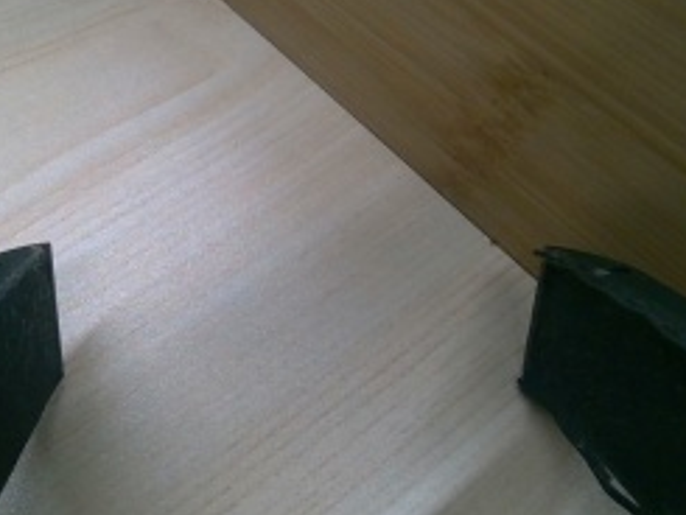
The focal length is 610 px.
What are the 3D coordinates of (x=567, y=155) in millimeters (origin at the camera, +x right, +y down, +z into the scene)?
(46, -21, 135)

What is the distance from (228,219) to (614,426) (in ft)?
0.322

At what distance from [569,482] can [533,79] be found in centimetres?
8.6

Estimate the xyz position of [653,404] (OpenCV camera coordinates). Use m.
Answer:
(0.039, 0.019, 0.085)

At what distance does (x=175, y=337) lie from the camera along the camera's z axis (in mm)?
139

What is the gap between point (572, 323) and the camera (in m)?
0.100

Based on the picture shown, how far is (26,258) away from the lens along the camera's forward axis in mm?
85

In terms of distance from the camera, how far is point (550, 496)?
0.137m

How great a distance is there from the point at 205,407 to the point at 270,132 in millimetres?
79

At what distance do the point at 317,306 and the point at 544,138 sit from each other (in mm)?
62

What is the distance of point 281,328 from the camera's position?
144mm

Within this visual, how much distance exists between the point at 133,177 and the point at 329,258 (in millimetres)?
57

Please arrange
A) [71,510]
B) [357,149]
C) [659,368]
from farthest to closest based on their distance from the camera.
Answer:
1. [357,149]
2. [71,510]
3. [659,368]

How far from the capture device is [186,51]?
0.180 meters

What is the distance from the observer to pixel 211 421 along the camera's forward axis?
0.432 ft

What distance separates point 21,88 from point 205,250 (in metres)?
0.077

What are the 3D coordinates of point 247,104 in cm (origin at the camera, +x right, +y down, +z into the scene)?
(-2.8, -4.4, 17.4)

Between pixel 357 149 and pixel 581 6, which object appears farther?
pixel 357 149

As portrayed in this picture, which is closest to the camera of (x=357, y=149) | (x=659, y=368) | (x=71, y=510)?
(x=659, y=368)

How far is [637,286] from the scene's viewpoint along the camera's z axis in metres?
0.094

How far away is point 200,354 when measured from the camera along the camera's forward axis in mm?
138

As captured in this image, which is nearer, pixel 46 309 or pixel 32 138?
pixel 46 309

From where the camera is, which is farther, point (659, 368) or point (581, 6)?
point (581, 6)
